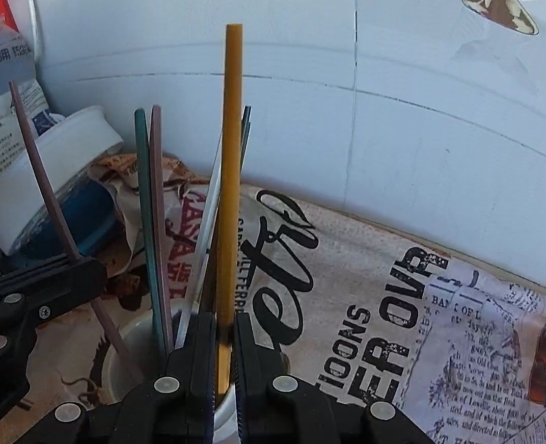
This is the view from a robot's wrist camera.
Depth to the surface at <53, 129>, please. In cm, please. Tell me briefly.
Maybe 21.2 cm.

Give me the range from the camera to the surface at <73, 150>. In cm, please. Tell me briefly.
22.8 cm from the camera.

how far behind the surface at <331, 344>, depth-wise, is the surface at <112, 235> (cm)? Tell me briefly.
Approximately 4.3 cm.

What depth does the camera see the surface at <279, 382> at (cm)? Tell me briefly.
7.7 cm.

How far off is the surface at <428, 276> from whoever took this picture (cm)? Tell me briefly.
Roughly 29.1 cm.

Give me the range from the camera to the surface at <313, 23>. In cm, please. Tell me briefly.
Roughly 19.1 cm from the viewpoint.

